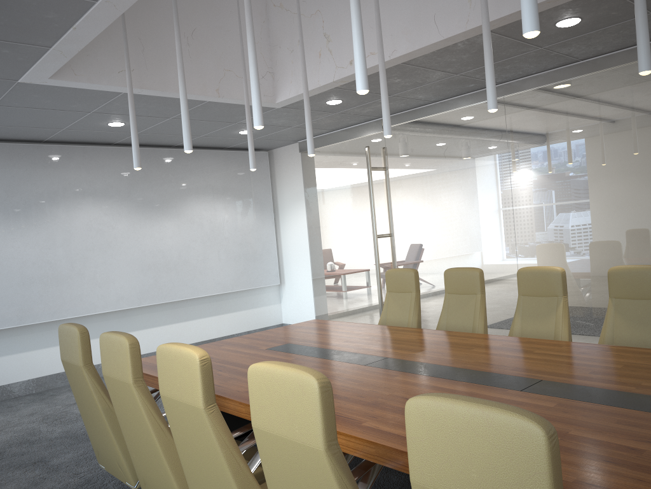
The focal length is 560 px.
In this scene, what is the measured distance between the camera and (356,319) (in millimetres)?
9249

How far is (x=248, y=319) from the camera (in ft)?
33.8

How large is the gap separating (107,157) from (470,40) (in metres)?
5.71

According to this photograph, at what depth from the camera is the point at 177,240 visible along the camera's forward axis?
30.1ft

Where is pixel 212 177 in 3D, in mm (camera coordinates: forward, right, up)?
(9680, -1938, 1141)

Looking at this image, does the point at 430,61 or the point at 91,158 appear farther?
the point at 91,158

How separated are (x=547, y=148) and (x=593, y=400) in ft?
14.3

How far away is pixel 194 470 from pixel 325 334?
2677 millimetres

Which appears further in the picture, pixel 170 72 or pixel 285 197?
pixel 285 197

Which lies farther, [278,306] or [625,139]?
[278,306]

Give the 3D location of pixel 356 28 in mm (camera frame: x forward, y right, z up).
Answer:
(3098, 169, 1182)

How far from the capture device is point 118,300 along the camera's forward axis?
851cm

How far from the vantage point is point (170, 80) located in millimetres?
5958

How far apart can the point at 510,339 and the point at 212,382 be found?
279 cm

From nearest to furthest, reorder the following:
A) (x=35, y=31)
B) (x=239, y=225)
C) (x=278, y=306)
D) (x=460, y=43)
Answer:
(x=35, y=31) < (x=460, y=43) < (x=239, y=225) < (x=278, y=306)

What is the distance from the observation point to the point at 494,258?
7267 mm

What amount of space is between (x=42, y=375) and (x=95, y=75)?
4643 mm

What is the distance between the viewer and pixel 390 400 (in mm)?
3204

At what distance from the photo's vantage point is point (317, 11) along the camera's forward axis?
6202mm

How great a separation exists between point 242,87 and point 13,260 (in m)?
3.96

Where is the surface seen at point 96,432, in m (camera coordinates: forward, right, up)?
(3.95, -1.60, -1.31)

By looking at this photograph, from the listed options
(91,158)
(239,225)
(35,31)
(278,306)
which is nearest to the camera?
(35,31)

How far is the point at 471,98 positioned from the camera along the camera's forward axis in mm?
7297
